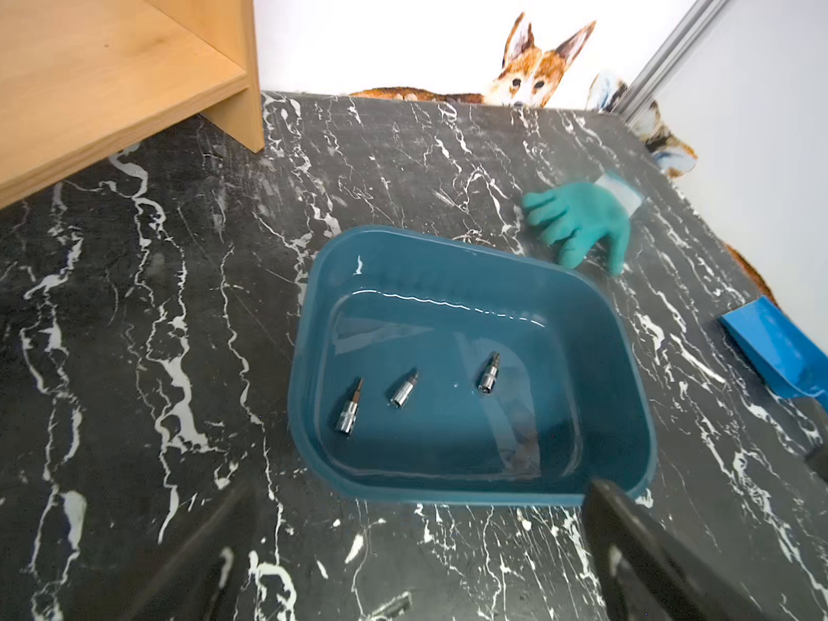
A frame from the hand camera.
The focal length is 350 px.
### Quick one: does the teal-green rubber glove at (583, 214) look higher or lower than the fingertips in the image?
higher

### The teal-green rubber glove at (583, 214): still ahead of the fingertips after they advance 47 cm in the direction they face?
no

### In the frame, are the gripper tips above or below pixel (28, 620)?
above

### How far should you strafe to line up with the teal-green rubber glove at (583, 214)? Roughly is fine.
right 0.19 m

